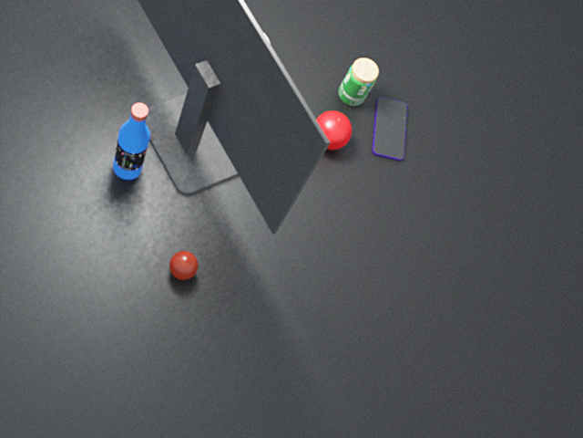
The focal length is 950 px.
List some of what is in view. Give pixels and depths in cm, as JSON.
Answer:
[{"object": "phone", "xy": [390, 129], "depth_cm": 217.0}, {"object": "ball", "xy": [183, 265], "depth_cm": 185.4}]

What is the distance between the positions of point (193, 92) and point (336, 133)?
362 mm

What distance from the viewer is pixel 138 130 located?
1.806 meters

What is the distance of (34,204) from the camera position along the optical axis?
1.885 meters

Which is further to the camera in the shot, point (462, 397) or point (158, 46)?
point (158, 46)

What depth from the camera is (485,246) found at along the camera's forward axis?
6.939ft

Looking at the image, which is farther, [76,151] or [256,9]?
[256,9]

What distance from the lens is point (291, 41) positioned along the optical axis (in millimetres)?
2211

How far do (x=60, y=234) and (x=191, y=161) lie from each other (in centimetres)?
31.7

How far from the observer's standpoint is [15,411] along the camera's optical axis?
5.625 ft

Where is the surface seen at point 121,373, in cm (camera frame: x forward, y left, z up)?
(179.1, 32.1, -29.2)

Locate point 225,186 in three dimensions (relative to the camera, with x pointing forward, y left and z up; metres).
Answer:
(2.011, 0.140, 0.069)

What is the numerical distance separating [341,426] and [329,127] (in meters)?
0.635

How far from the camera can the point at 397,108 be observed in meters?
2.200

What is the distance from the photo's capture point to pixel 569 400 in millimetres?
2010

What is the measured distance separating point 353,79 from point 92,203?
0.633 meters

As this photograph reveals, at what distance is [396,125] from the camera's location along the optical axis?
7.148 feet

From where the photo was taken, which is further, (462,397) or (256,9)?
(256,9)
